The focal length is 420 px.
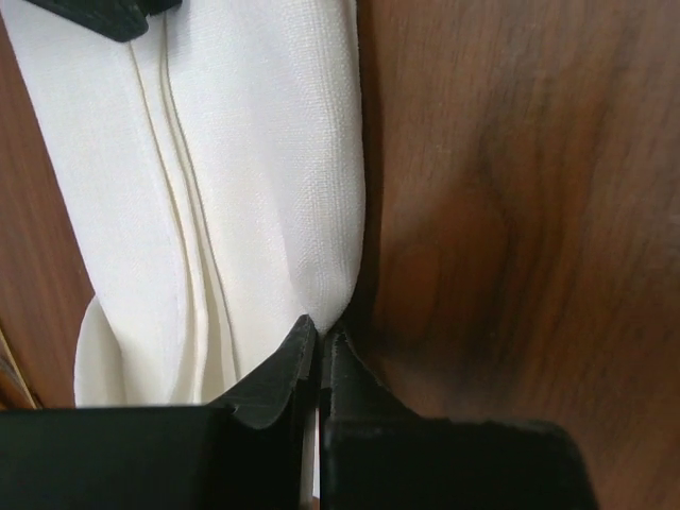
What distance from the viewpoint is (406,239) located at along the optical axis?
12.9cm

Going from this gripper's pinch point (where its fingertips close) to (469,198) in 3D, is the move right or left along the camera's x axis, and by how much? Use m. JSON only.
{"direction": "right", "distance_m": 0.042}

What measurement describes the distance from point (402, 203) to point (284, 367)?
0.060 metres

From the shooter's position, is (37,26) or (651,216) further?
(37,26)

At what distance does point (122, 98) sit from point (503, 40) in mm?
137

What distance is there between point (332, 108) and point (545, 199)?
0.062 m

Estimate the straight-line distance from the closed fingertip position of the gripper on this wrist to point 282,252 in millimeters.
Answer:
30

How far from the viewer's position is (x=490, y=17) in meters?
0.099

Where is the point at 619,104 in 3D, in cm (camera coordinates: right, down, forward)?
(6.2, -3.5, 9.3)

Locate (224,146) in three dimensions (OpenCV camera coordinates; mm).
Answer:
(-43, -39, 145)

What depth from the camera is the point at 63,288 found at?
0.254 metres

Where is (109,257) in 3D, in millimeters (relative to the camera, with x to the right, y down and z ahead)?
(-109, 0, 189)

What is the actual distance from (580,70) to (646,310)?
0.061m

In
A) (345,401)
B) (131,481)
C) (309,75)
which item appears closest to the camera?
(131,481)

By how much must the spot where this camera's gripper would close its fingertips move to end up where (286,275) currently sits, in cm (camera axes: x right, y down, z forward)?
(-1.4, -1.8, 0.1)

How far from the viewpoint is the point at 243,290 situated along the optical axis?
0.539ft

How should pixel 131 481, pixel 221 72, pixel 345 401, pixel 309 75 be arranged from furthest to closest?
pixel 221 72
pixel 309 75
pixel 345 401
pixel 131 481

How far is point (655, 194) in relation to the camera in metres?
0.095

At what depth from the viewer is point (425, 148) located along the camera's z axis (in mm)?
117

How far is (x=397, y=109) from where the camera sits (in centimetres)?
11.7

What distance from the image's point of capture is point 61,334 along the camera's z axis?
277 mm

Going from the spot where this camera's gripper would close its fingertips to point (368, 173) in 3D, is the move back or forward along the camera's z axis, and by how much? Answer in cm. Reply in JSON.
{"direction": "back", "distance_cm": 2.0}

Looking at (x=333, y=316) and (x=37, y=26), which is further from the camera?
(x=37, y=26)

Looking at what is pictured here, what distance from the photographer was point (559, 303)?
0.372 feet

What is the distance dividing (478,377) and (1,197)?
294 mm

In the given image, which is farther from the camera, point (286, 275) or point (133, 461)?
point (286, 275)

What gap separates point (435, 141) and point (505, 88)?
0.022 m
